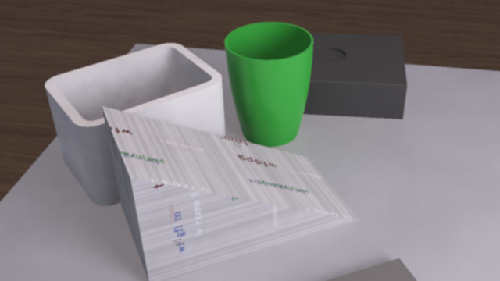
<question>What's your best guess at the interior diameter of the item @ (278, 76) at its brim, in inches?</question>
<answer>3 inches.</answer>
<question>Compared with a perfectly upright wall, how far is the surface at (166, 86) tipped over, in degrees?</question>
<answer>0°.</answer>
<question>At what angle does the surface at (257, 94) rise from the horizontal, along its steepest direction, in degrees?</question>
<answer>84°.</answer>
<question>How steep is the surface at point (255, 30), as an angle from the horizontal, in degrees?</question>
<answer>89°.</answer>
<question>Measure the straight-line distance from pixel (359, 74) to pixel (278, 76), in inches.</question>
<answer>4 inches.</answer>
